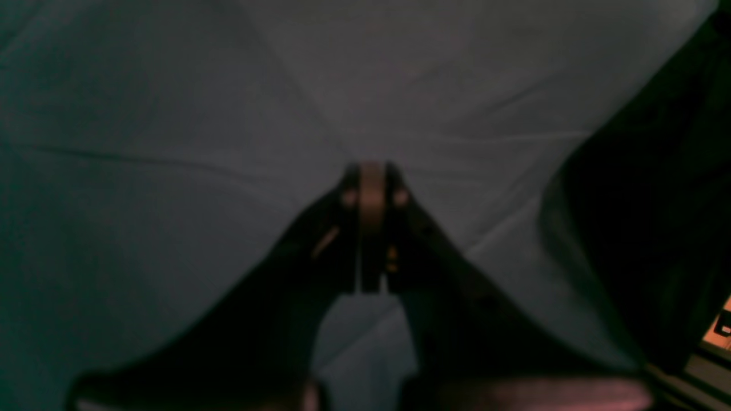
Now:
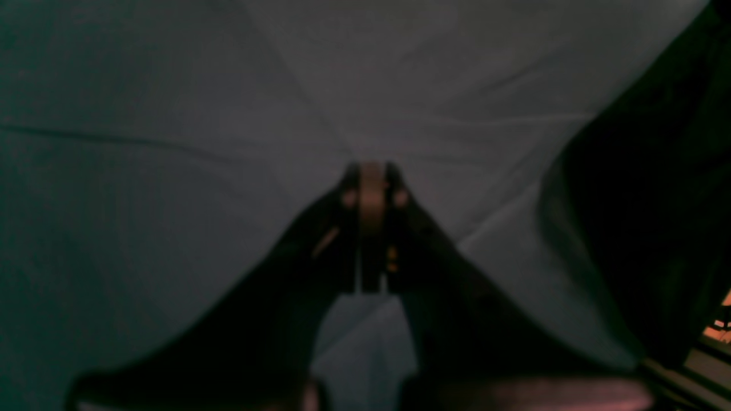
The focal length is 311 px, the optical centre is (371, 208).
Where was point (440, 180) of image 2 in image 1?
[446, 194]
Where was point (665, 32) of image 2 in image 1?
[658, 53]
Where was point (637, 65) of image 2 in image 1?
[632, 84]
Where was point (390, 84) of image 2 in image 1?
[399, 107]
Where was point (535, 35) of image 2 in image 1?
[534, 60]
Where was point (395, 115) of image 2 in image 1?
[403, 135]
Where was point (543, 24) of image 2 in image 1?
[541, 49]
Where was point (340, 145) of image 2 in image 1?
[353, 163]
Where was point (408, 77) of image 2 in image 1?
[415, 101]
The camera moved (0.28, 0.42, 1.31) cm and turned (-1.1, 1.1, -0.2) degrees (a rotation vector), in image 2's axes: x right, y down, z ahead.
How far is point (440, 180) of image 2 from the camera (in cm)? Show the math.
Match in image 1: (446, 194)
Lens distortion: small
Corrected for the turn = (446, 194) rotated by (1.1, -1.1, 0.2) degrees = (440, 188)
Disparity in y = 188 - 180 = 8 px, too small to triangulate
Depth by eye ≈ 17.4 cm
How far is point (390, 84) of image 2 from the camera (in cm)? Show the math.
Match in image 1: (399, 107)
Lens distortion: small
Corrected for the turn = (399, 107) rotated by (1.1, -1.1, 0.2) degrees = (394, 101)
Disparity in y = 101 - 84 = 17 px
Pixels from centre = 101 - 208 = -107 px
Depth = (focal length · move down - pixels from centre · move ahead) / disparity = (311 · 0.42 - (-107) · 1.31) / 17 = (130.62 - (-140.17)) / 17 = 270.79 / 17 = 15.9 cm
